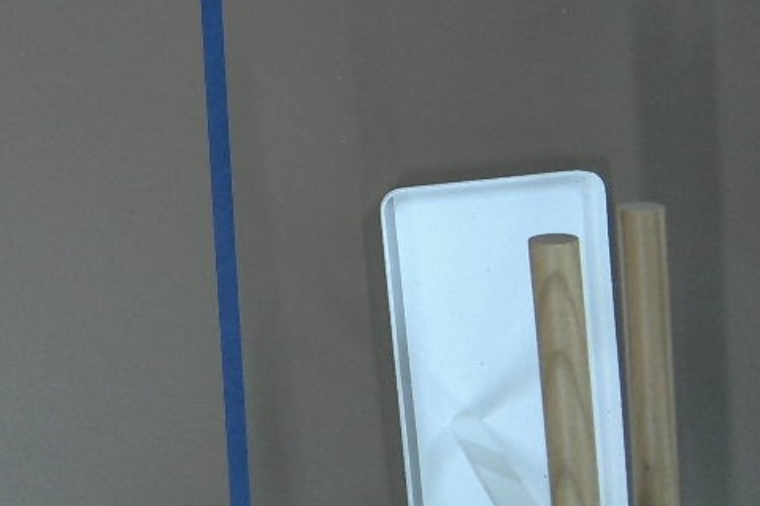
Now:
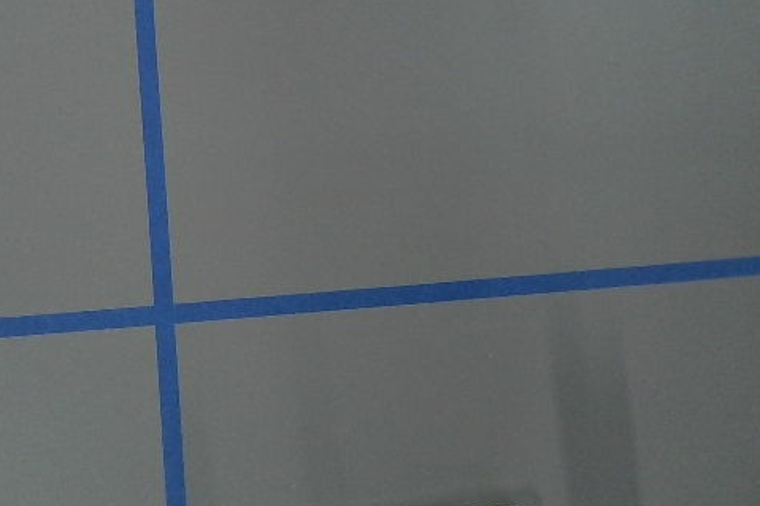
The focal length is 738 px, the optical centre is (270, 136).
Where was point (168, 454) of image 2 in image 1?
[212, 103]
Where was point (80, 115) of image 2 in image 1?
out of view
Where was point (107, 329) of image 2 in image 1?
out of view
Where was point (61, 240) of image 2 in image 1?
out of view
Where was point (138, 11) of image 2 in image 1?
out of view
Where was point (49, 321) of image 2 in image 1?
out of view
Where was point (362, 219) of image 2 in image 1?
out of view
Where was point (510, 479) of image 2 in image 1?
[576, 143]
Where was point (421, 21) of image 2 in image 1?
out of view
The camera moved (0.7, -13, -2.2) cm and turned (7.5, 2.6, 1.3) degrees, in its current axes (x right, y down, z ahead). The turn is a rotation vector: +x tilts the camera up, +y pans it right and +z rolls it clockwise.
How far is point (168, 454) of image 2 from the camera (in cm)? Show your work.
Same point in image 1: (212, 103)
Lens distortion: small
Corrected for the turn = (212, 103) rotated by (-7.5, -2.6, -1.3) degrees = (178, 202)
Parallax in y = 202 - 454 = -252 px
Pixels from centre = 202 - 136 = 66 px
Depth = (focal length * move down - pixels from centre * move ahead) / parallax = (738 * (-13) - 66 * (-2.2)) / (-252) = (-9594 - (-145.2)) / (-252) = -9448.8 / (-252) = 37.5 cm
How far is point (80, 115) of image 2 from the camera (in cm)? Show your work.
Same point in image 1: out of view, so can't triangulate
Depth by eye ≈ 38.3 cm
